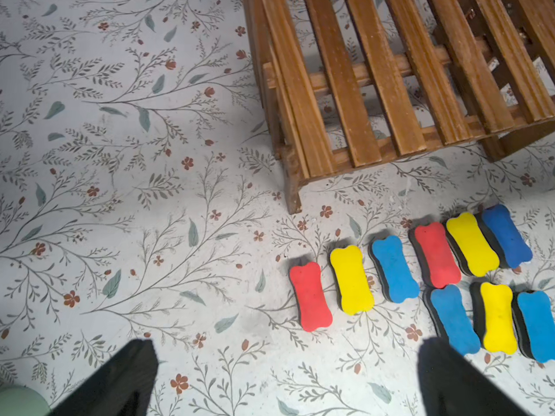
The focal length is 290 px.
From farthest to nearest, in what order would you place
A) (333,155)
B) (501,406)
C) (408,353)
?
(408,353) → (333,155) → (501,406)

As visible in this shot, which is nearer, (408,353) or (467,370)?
(467,370)

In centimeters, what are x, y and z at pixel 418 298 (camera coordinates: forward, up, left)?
(36.3, -10.2, -17.3)

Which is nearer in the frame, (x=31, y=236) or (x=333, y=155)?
(x=333, y=155)

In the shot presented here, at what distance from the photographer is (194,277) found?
37.1cm

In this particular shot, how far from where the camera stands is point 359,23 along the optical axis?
0.26 m

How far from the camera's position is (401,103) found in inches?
9.70

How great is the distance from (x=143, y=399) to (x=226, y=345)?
279mm

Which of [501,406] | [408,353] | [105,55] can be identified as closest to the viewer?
[501,406]

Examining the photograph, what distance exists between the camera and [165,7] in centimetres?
44.8

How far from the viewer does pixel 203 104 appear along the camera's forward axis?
417 mm

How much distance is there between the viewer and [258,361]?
353 mm

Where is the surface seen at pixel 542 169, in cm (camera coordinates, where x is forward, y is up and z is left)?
(39.0, 5.0, -36.0)

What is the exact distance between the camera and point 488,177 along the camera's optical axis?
0.39 metres

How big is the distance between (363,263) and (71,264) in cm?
36.5

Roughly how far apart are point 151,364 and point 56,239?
0.37m

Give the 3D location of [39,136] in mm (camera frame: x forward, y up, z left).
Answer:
(410, 94, 332)

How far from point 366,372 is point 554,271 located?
26.3 centimetres

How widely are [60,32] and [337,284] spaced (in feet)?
1.77

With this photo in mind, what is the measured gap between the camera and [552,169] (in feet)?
1.28

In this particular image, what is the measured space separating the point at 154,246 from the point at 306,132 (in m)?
0.25

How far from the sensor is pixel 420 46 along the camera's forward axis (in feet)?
0.84

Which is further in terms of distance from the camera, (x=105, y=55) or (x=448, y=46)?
(x=105, y=55)
